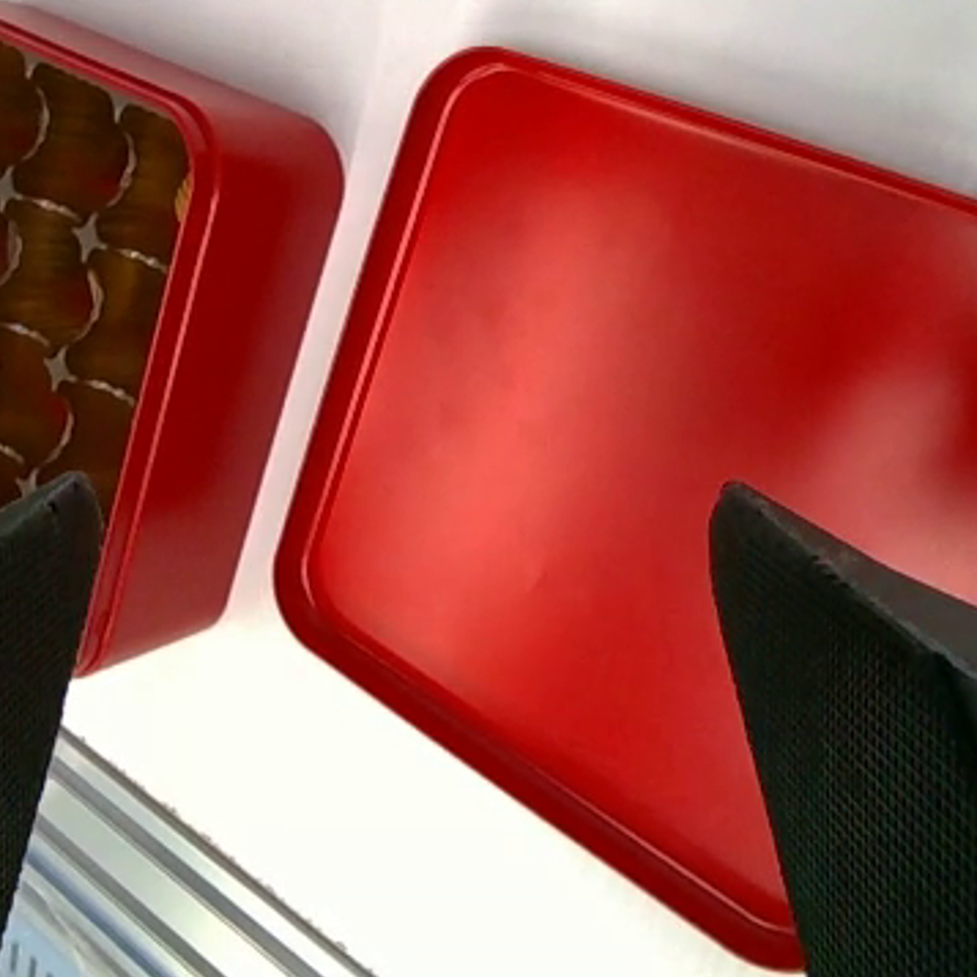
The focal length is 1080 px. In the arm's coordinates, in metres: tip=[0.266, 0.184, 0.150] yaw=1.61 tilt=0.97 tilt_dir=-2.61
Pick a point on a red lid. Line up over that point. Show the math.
Red lid: at (630, 299)
Where the gripper would land: (724, 424)
Gap right in the image ~ -0.025 m
Gap up in the image ~ 0.030 m
Image right, in the arm's axes = (cos(yaw), sin(yaw)) = (cos(1.61), sin(1.61)) = (-0.039, 0.999)
Image up, in the arm's axes = (-sin(yaw), cos(yaw)) = (-0.999, -0.039)
Move = gap right * image right + gap up * image up = -0.025 * (-0.039, 0.999) + 0.030 * (-0.999, -0.039) = (-0.029, -0.026) m
Target = tip + move = (0.266, 0.184) + (-0.029, -0.026) = (0.237, 0.158) m
Length of the move = sqrt((-0.029)**2 + (-0.026)**2) = 0.039 m
Already lined up (within 0.02 m)? 0.039 >= 0.02, so no
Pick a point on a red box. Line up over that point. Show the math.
Red box: at (72, 236)
Where the gripper would land: (724, 424)
Gap right in the image ~ -0.187 m
Gap up in the image ~ 0.049 m
Image right, in the arm's axes = (cos(yaw), sin(yaw)) = (cos(1.61), sin(1.61)) = (-0.039, 0.999)
Image up, in the arm's axes = (-sin(yaw), cos(yaw)) = (-0.999, -0.039)
Move = gap right * image right + gap up * image up = -0.187 * (-0.039, 0.999) + 0.049 * (-0.999, -0.039) = (-0.042, -0.189) m
Target = tip + move = (0.266, 0.184) + (-0.042, -0.189) = (0.224, -0.005) m
Length of the move = sqrt((-0.042)**2 + (-0.189)**2) = 0.194 m
Already lined up (within 0.02 m)? 0.194 >= 0.02, so no
